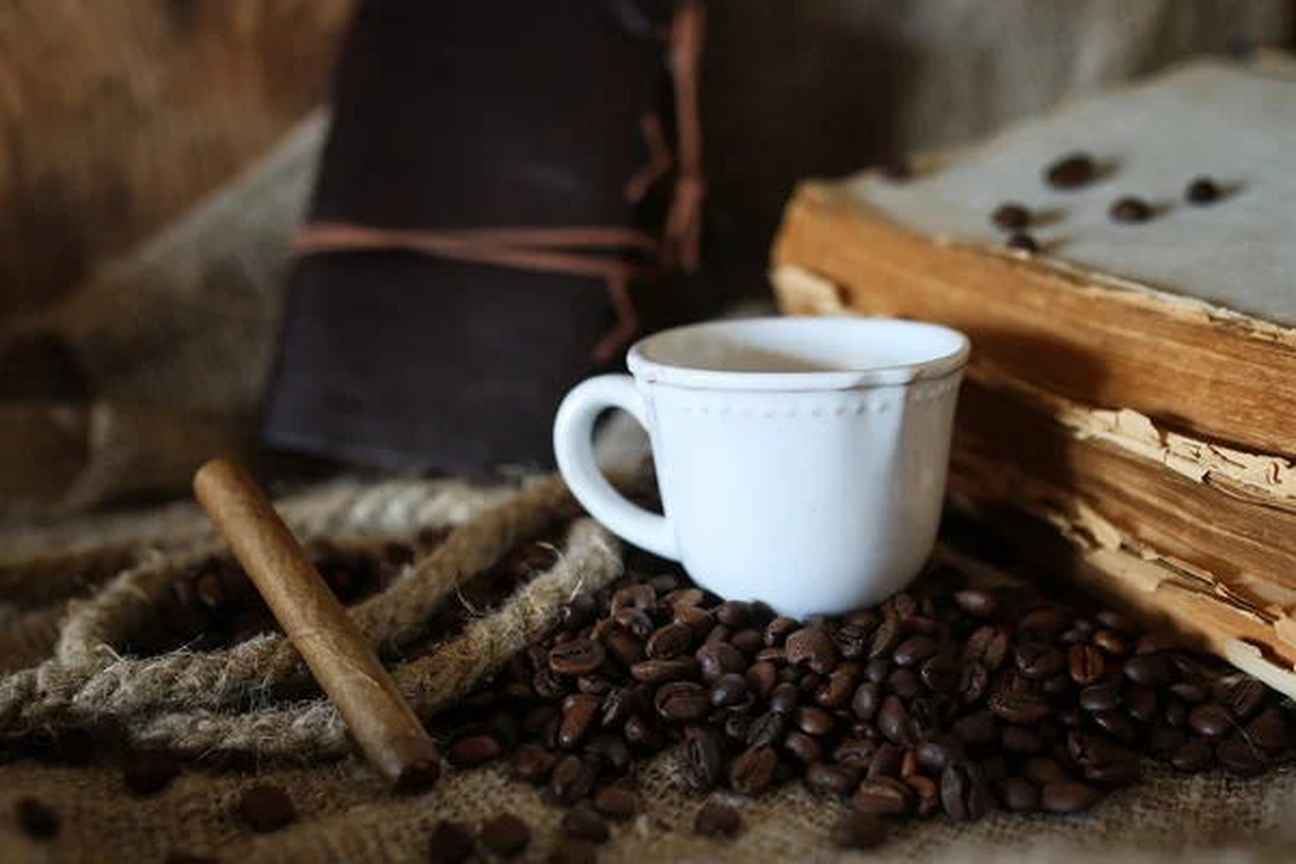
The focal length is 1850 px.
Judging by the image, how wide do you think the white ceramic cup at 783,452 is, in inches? 3.4
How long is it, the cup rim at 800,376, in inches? 2.9
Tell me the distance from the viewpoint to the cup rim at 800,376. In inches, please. 15.5
